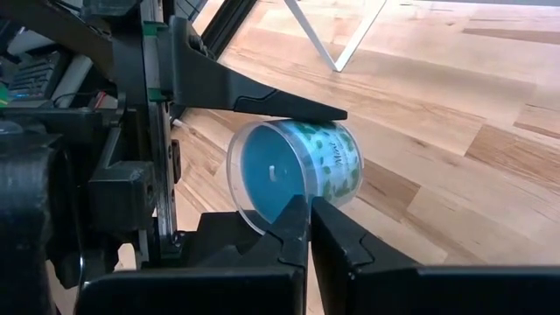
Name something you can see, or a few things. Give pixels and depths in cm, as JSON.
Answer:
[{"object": "blue candle", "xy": [293, 162], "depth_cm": 11.2}]

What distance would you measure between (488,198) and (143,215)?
0.280 metres

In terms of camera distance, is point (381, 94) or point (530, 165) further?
point (381, 94)

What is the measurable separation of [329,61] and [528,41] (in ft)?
0.692

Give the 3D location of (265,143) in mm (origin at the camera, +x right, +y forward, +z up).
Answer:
(-8, 122, 6)

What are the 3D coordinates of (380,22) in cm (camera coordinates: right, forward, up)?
(13.3, 38.8, 18.9)

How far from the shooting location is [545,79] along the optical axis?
0.262m

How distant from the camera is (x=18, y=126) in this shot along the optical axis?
8.1cm

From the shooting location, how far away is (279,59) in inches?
18.52

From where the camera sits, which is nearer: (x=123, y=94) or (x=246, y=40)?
(x=123, y=94)

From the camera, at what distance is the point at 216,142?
1.570 ft

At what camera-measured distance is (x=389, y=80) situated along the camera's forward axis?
0.348 metres

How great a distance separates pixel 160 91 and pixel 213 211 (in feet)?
1.105

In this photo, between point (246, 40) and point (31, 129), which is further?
point (246, 40)

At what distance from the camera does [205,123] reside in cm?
51.6

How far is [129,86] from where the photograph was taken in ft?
0.349

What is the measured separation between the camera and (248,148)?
12.9 cm

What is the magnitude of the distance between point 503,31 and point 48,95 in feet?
3.703
